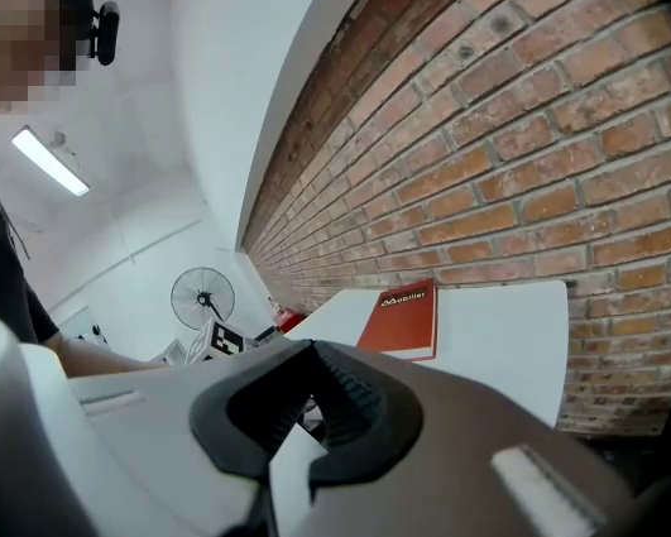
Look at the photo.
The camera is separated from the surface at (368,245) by 0.652m.
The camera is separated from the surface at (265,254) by 1.792m.
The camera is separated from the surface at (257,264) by 2.476m.
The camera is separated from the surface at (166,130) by 1.467m.
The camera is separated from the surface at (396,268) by 0.611m.
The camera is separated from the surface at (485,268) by 0.390m.
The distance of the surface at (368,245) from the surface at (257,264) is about 2.173m.
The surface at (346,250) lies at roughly 0.760m from the camera.
